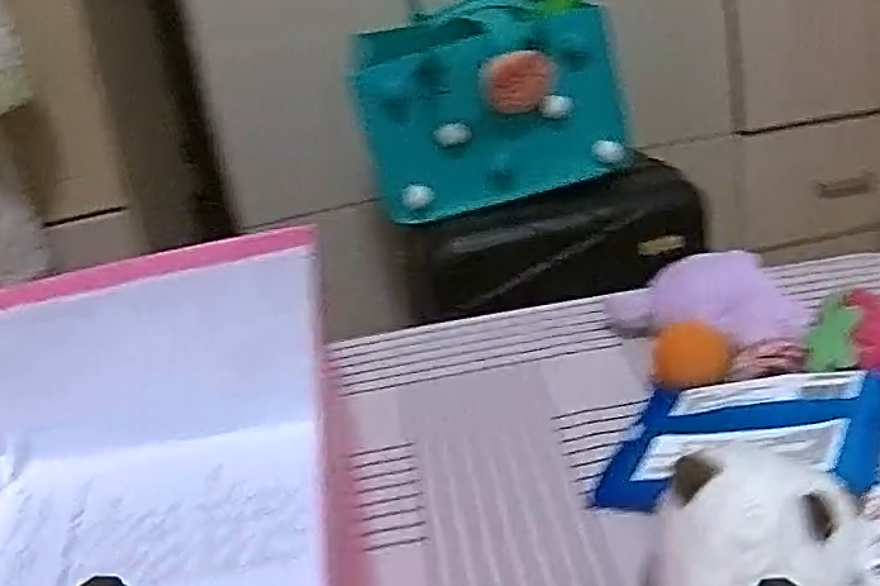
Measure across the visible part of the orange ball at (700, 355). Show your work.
True size ≈ 4.0 cm
Edges: (652, 355), (732, 355)
Size in the image = 732 − 652 = 80 px
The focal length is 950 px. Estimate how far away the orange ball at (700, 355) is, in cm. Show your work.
Depth = focal length × true size ÷ size in the image = 950 × 4.0 ÷ 80 = 47.5 cm
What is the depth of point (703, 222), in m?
1.073
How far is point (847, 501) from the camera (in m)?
0.299
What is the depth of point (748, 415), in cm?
39.0
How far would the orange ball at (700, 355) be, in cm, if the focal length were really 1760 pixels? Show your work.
Depth = focal length × true size ÷ size in the image = 1760 × 4.0 ÷ 80 = 88.0 cm
